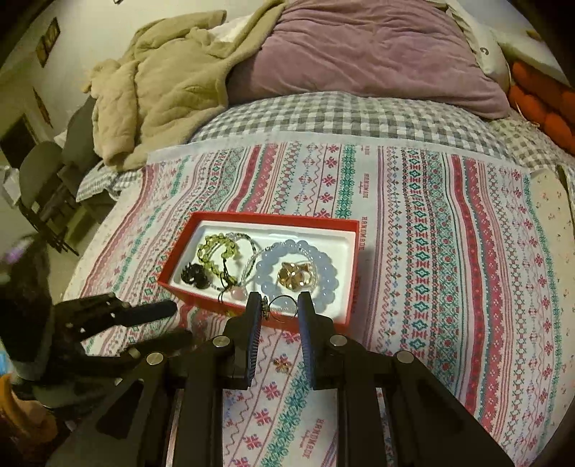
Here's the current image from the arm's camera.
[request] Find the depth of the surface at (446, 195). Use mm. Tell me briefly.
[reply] From where the picture was taken, the surface at (446, 195) is about 230 mm away.
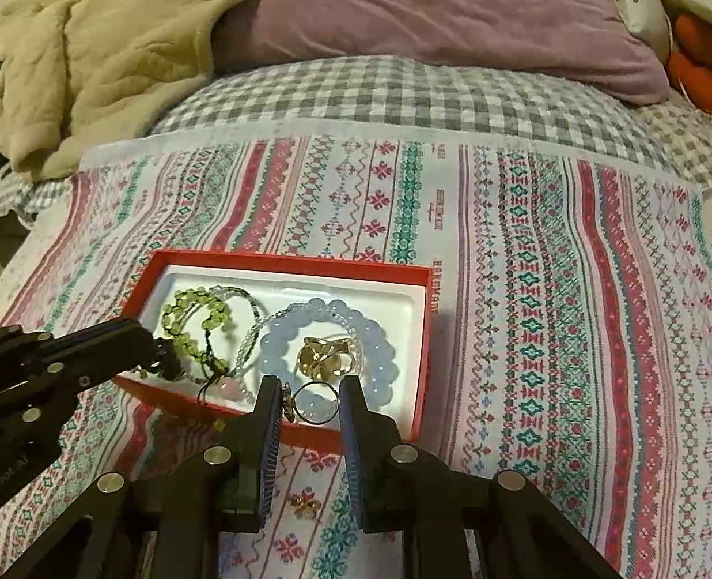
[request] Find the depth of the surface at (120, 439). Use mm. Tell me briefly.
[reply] From where the picture was taken, the surface at (120, 439) is about 185 mm away.
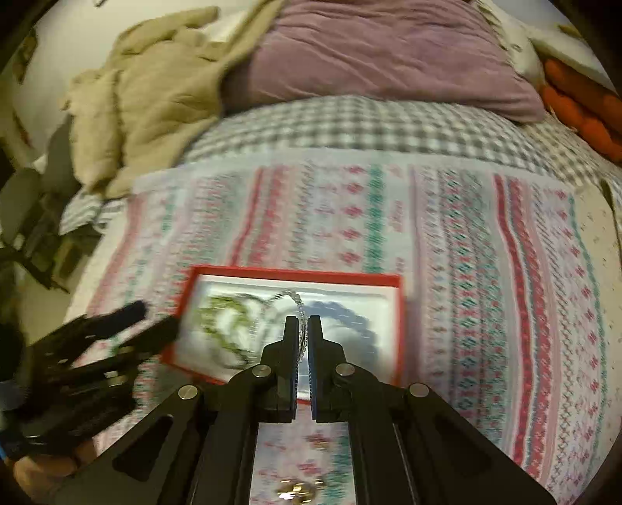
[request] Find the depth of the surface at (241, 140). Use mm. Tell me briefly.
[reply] From where the picture was taken, the surface at (241, 140) is about 355 mm away.
